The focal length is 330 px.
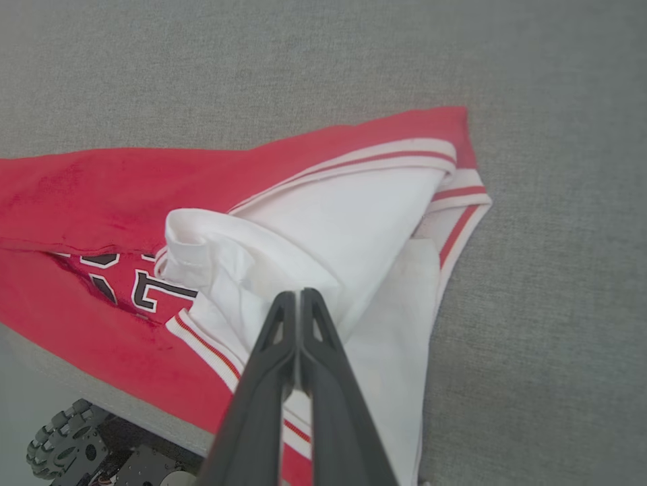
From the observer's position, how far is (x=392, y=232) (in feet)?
0.458

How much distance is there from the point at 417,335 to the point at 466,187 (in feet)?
0.221

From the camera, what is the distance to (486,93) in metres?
0.158

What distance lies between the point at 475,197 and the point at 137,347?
201 mm

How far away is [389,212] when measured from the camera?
0.464 ft

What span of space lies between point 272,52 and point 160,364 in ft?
0.639

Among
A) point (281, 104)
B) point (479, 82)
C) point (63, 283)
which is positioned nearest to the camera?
point (479, 82)

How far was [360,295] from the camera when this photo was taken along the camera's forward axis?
0.439 ft

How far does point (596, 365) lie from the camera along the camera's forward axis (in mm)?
138

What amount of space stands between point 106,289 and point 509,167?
239mm

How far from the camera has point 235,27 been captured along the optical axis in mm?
211

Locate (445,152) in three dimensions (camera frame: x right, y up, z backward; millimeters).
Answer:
(50, 37, -144)

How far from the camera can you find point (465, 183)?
150 millimetres

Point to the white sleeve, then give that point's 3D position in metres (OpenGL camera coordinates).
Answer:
(348, 237), at (0.010, 0.002, -0.141)

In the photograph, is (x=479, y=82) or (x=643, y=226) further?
(x=479, y=82)

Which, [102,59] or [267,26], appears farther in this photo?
[102,59]

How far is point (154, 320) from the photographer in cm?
19.4

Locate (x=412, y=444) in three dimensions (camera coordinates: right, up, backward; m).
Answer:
(0.039, -0.089, -0.143)
